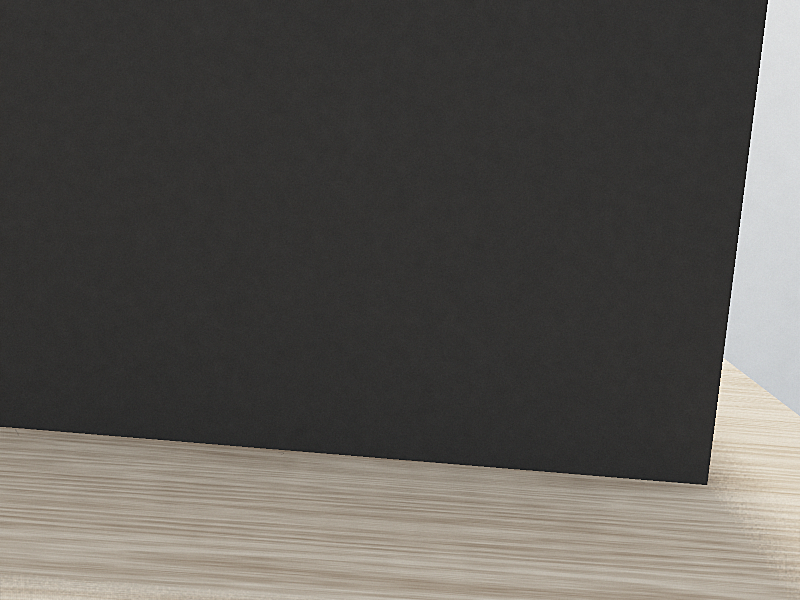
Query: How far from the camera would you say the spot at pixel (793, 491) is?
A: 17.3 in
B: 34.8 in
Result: A: 17.3 in
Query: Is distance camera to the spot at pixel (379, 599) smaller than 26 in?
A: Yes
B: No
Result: A: Yes
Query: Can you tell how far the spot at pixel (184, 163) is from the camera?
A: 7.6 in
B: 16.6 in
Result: B: 16.6 in
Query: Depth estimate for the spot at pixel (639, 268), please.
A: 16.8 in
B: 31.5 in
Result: A: 16.8 in
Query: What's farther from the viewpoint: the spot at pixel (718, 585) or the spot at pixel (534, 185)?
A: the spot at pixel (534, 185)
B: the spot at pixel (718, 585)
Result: A: the spot at pixel (534, 185)
